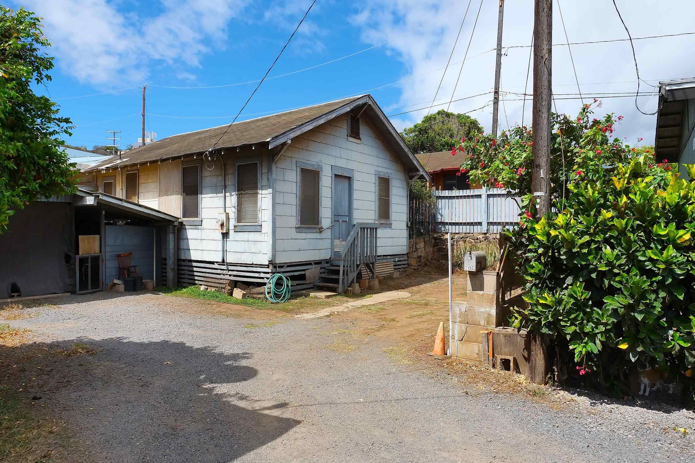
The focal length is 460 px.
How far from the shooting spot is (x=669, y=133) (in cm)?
1098

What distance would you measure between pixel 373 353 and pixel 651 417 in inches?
137

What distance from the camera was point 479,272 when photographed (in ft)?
19.9

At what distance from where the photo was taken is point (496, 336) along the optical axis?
557cm

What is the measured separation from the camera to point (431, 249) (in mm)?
18481

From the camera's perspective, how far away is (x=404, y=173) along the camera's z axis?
17040 millimetres

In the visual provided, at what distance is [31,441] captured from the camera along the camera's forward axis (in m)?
3.81

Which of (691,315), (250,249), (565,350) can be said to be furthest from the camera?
(250,249)

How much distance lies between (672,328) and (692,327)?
195 millimetres

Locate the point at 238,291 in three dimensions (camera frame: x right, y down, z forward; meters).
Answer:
(-2.86, 1.57, 12.06)

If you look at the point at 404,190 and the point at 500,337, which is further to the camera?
the point at 404,190

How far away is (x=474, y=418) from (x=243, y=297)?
8.47 meters

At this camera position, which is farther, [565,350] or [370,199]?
[370,199]

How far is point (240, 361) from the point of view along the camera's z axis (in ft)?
21.0

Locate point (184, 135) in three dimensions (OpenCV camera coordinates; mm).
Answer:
(-6330, -3713, 18131)

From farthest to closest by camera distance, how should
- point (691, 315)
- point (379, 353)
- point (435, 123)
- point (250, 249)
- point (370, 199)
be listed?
point (435, 123) > point (370, 199) > point (250, 249) > point (379, 353) > point (691, 315)

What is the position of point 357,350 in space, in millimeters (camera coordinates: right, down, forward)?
(151, 1803, 6979)

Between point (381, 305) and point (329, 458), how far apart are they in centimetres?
752

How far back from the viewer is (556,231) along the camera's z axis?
484cm

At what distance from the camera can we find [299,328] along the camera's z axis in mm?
8585

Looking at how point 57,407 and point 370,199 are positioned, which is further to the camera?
point 370,199

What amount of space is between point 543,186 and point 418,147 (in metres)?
35.0

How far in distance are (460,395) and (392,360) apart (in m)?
1.48
